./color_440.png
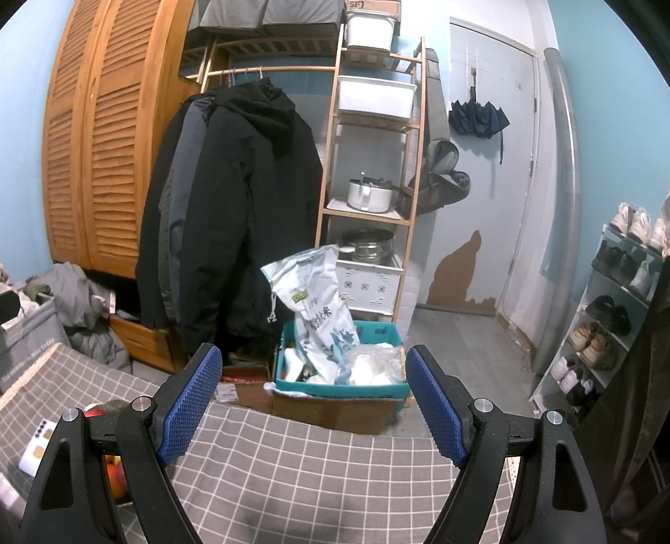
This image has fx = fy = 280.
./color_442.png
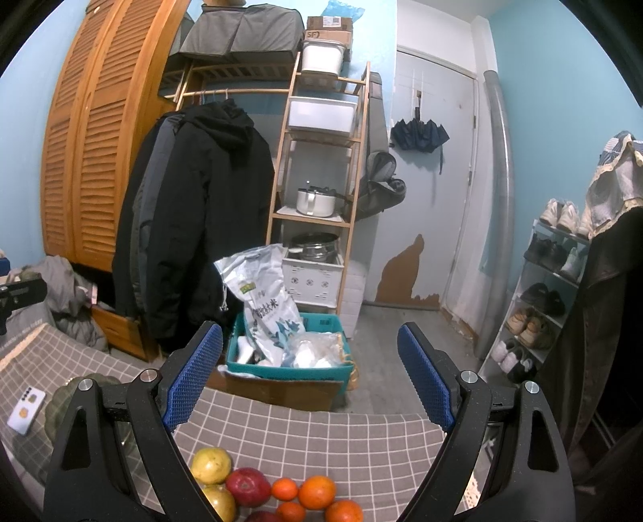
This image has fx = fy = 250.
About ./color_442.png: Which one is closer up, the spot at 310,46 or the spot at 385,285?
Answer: The spot at 310,46
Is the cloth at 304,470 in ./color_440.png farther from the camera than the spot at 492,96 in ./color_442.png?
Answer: No
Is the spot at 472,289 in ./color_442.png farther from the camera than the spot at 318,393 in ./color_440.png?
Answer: Yes
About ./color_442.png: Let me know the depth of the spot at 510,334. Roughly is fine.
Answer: ~85 cm
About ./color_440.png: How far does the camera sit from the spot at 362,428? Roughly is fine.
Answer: ~71 cm
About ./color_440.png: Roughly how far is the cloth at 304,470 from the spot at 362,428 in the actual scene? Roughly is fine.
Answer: ~36 cm
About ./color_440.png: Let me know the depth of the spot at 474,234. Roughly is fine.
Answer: ~161 cm
